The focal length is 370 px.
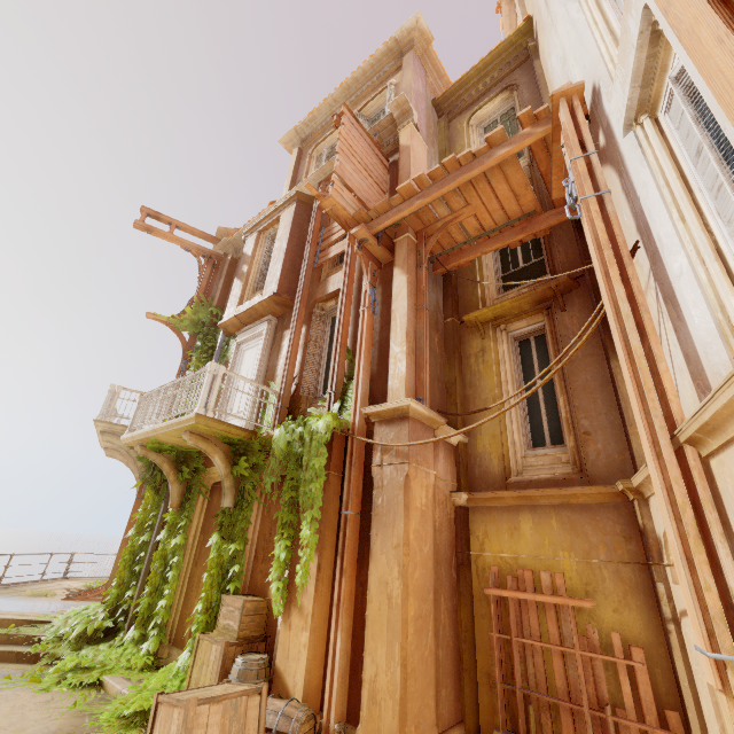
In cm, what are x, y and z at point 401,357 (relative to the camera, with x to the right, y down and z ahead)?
(61, -17, 642)

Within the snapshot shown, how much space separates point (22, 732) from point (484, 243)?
10.9m

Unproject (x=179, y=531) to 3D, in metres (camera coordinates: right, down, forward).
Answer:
(-4.34, 3.81, 8.49)

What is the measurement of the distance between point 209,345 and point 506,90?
11839mm

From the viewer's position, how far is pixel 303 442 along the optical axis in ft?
22.2

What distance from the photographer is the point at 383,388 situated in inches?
268

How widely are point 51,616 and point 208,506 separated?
452 cm

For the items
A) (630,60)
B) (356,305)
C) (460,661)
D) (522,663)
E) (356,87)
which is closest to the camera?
(630,60)

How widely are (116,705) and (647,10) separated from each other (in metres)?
10.9

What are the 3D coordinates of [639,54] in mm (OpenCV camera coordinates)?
(2699, -3097, 3637)

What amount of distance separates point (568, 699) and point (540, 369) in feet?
16.1

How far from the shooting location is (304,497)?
240 inches

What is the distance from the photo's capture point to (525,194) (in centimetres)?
693

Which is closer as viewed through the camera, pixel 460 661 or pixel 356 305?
pixel 460 661

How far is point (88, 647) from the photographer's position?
304 inches

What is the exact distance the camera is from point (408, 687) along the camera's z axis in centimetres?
432

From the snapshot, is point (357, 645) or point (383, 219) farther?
point (383, 219)

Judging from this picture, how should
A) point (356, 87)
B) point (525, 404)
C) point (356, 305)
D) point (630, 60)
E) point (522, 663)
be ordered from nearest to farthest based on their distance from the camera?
point (630, 60)
point (522, 663)
point (525, 404)
point (356, 305)
point (356, 87)

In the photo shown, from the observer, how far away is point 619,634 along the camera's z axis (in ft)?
14.7

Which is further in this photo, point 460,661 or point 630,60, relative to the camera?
point 460,661

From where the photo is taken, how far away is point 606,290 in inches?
147

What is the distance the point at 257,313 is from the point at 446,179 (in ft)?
20.6

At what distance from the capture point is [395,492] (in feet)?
17.5
